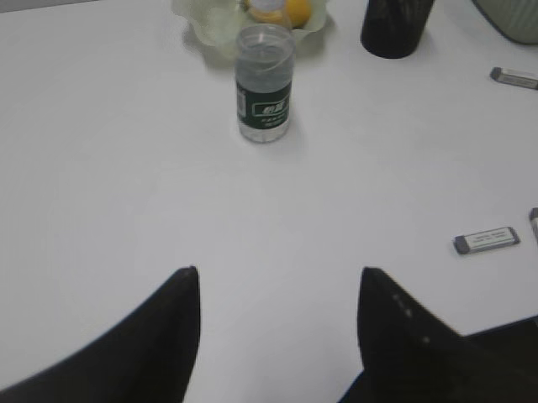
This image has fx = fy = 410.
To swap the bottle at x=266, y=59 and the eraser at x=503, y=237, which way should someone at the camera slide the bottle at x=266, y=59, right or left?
right
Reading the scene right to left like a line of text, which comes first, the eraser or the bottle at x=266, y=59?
the eraser
